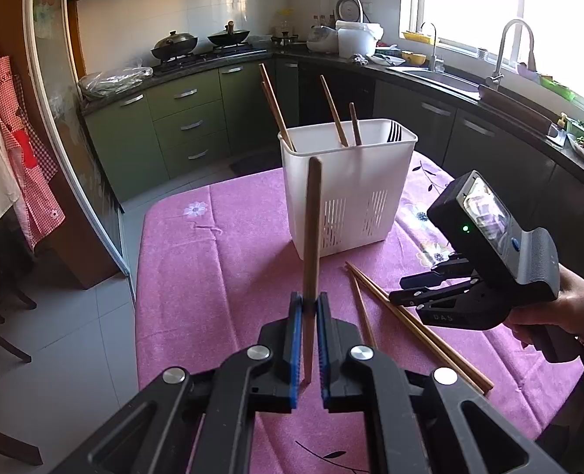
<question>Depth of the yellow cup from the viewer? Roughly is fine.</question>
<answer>I can't answer that: there isn't a yellow cup in the photo.</answer>
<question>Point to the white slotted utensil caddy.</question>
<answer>(348, 194)</answer>
